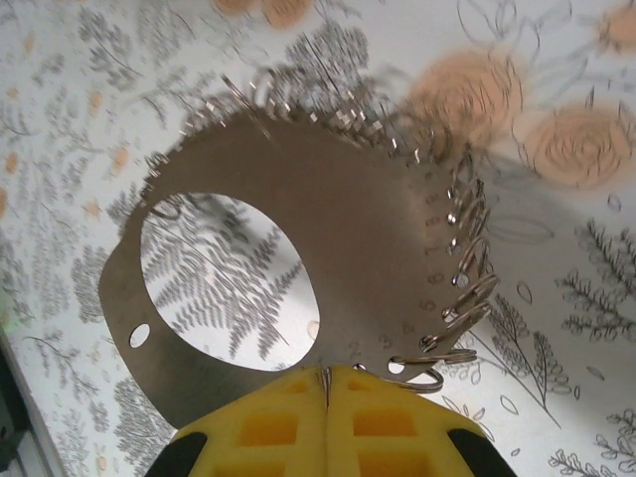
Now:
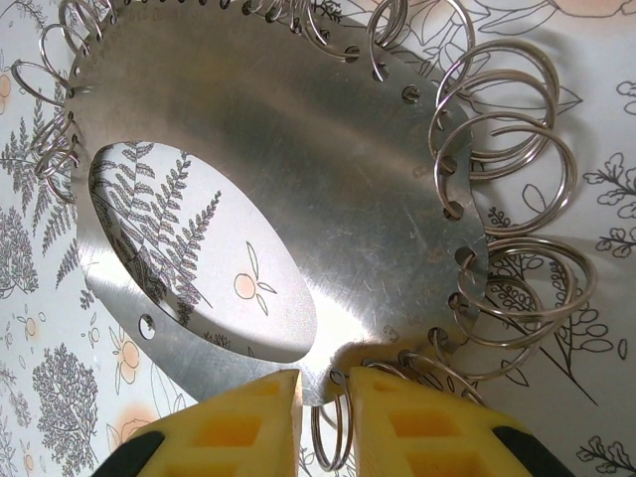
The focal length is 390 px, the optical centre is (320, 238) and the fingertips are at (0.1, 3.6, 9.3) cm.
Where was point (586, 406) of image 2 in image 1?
[555, 429]
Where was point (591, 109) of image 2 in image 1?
[561, 241]
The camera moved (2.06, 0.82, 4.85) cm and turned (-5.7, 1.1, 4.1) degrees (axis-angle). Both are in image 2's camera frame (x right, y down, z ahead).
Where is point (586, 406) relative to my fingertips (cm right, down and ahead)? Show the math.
In image 1: (555, 429)
Lens distortion: small
With the camera's turn undone = (555, 429) rotated by (5.7, -1.1, -4.1) degrees = (547, 365)
Shift in y = 365 - 406 = -41 px
Pixels from centre = 365 - 238 = 127 px
Depth = (focal length * move down - pixels from centre * move ahead) / shift = (390 * 0.82 - 127 * 4.85) / (-41) = (319.8 - 615.95) / (-41) = -296.15 / (-41) = 7.2 cm
Right of the camera = (x - centre x) * depth / focal length = (586 - 320) * 7.2 / 390 = 4.9 cm
Down from the camera = (y - centre y) * depth / focal length = (406 - 238) * 7.2 / 390 = 3.1 cm
Offset = (right, down, depth) - fingertips = (4.9, 3.1, 7.2) - (0.1, 3.6, 9.3) = (4.8, -0.5, -2.1) cm
Would closing now pinch that exact spot? maybe
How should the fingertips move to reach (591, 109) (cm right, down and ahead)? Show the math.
In image 1: (561, 241)
Lens distortion: small
With the camera's turn undone = (561, 241) rotated by (5.7, -1.1, -4.1) degrees = (550, 185)
Shift in y = 185 - 109 = 76 px
Pixels from centre = 185 - 238 = -53 px
Depth = (focal length * move down - pixels from centre * move ahead) / shift = (390 * 0.82 - (-53) * 4.85) / 76 = (319.8 - (-257.05)) / 76 = 576.85 / 76 = 7.6 cm
Right of the camera = (x - centre x) * depth / focal length = (591 - 320) * 7.6 / 390 = 5.3 cm
Down from the camera = (y - centre y) * depth / focal length = (109 - 238) * 7.6 / 390 = -2.5 cm
Offset = (right, down, depth) - fingertips = (5.3, -2.5, 7.6) - (0.1, 3.6, 9.3) = (5.2, -6.1, -1.7) cm
Would closing now pinch that exact spot? no
